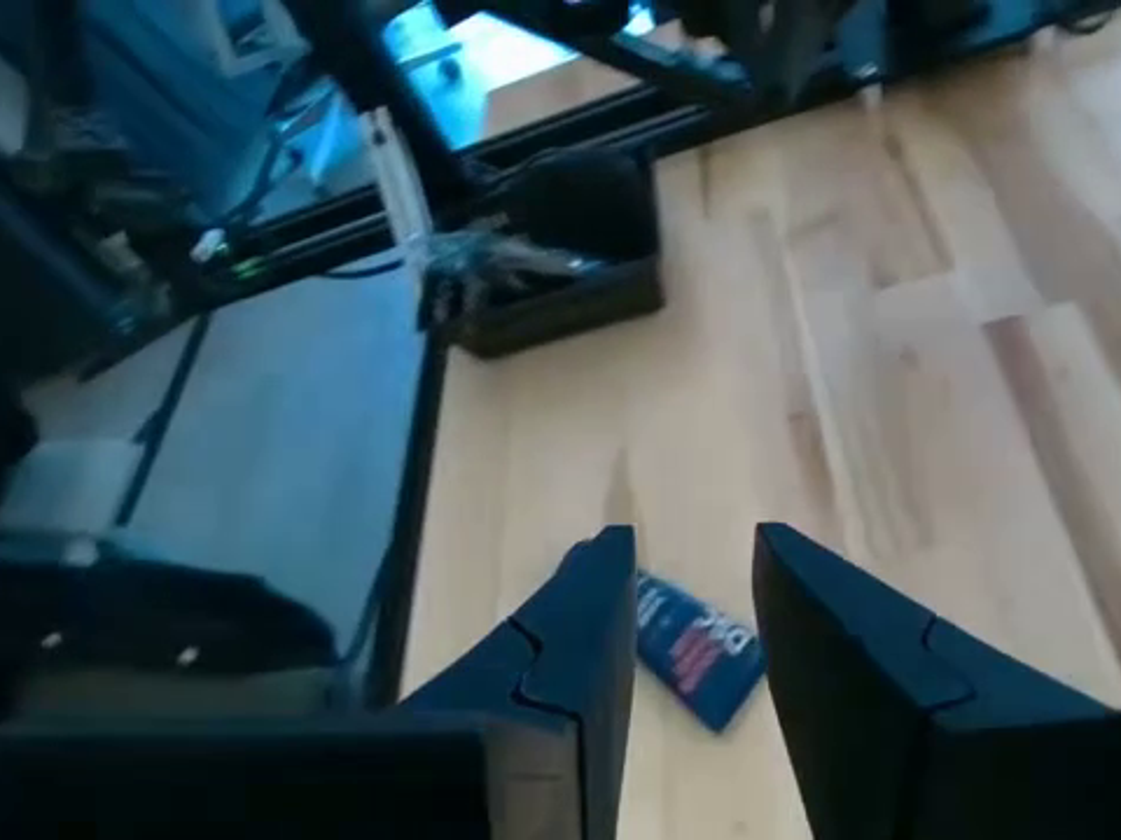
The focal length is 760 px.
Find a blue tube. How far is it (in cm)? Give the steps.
Pixel: (699, 649)
Edges: (657, 675), (718, 614)
Apparent size = sqrt((718 - 657)**2 + (675 - 614)**2) = 86 px
Real size ~ 3.7 cm
Depth = focal length * real size / apparent size = 760 * 3.7 / 86 = 32.7 cm
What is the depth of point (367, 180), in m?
0.636
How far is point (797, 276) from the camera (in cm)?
44.1
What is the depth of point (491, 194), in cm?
55.1
